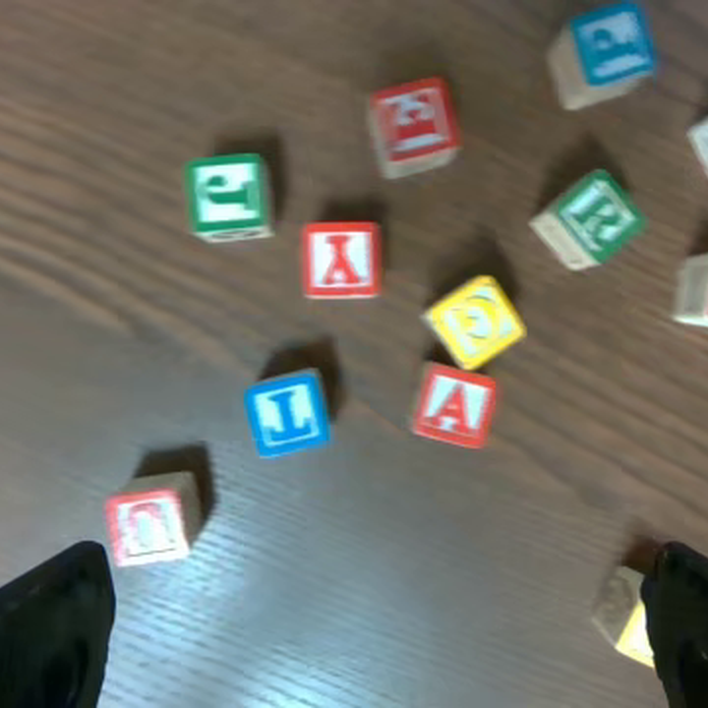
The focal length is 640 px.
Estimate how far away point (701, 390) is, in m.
0.302
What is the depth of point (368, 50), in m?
0.288
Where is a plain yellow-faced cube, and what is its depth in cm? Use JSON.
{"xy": [472, 317], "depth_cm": 26.6}
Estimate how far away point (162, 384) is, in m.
0.292
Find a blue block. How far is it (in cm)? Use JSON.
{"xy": [288, 419], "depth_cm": 26.5}
